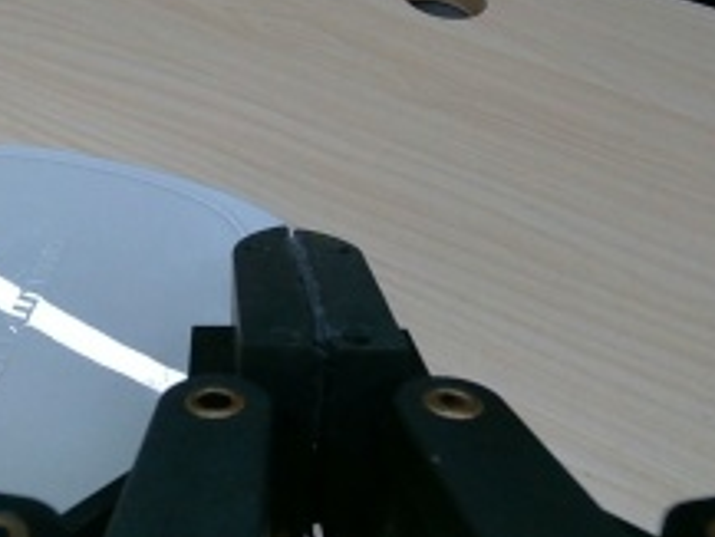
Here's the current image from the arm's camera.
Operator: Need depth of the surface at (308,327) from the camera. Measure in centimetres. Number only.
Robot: 8.3
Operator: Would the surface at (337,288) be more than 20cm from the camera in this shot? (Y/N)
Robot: N.
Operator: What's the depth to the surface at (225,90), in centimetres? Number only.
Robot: 32.8
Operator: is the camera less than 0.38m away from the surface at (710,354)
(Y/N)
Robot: Y.
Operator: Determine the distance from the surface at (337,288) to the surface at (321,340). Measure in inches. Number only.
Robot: 0.5
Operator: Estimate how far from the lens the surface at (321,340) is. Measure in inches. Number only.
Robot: 3.2
